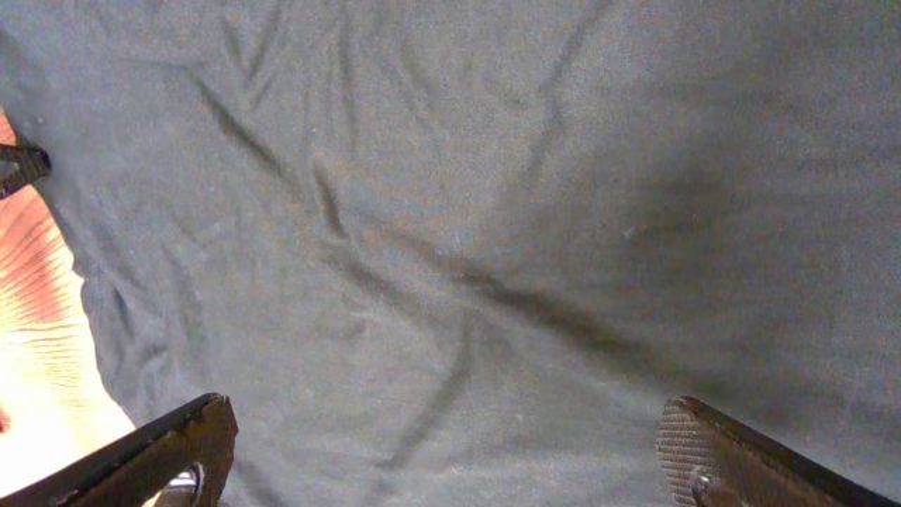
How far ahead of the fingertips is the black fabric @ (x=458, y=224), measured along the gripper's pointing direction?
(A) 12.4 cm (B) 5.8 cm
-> (A) 12.4 cm
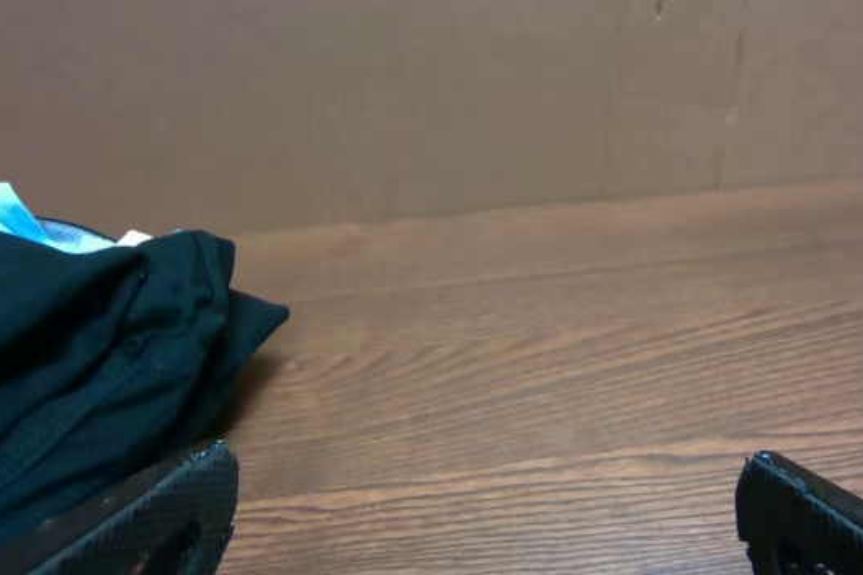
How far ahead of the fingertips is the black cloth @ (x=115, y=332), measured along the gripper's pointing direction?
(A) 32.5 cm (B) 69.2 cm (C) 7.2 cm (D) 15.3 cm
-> (D) 15.3 cm
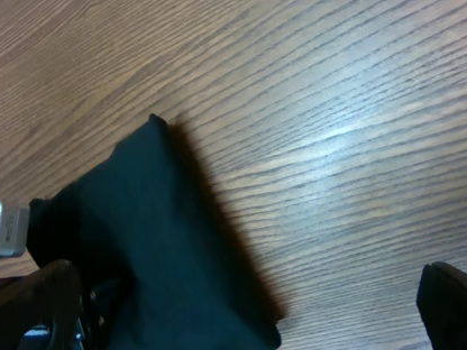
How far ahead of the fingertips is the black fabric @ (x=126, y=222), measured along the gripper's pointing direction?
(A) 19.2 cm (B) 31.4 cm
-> (A) 19.2 cm
